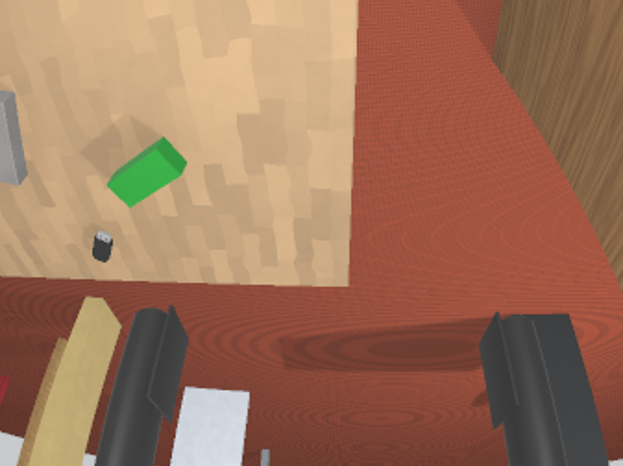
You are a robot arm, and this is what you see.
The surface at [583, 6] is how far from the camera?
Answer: ~48.8 cm
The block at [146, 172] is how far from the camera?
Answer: ~32.3 cm
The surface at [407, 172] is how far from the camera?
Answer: ~119.4 cm
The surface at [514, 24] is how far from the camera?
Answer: ~76.0 cm
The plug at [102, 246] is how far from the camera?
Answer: ~40.3 cm
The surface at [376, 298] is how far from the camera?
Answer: ~162.0 cm
